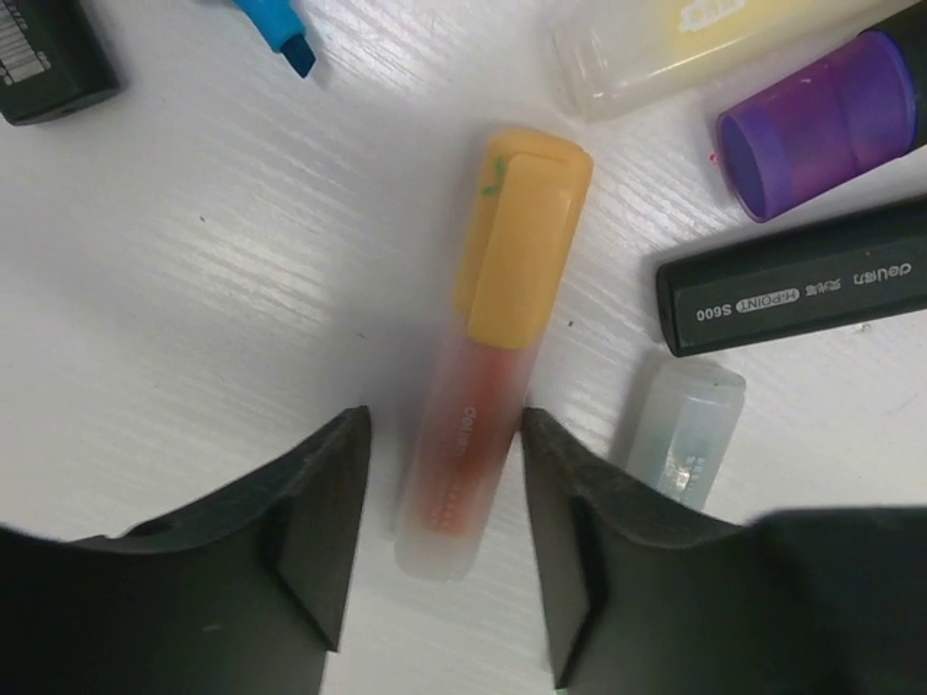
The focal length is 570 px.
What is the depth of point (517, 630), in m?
0.178
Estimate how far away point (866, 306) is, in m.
0.128
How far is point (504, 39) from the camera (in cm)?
11.7
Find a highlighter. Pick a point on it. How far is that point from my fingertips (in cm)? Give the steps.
Where the fingertips would meet: at (445, 417), depth ≈ 14.9 cm
Highlighter: at (536, 177), depth ≈ 11.6 cm
Forward = object depth - fingertip depth = 11.6 - 14.9 = -3.3 cm
Right of the fingertips ≈ 2.0 cm
Down from the fingertips ≈ -5.3 cm
Total distance = sqrt(forward^2 + right^2 + down^2) = sqrt((-3.3)^2 + 2.0^2 + (-5.3)^2) = 6.6 cm
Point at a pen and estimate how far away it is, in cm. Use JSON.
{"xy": [278, 28], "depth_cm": 10.5}
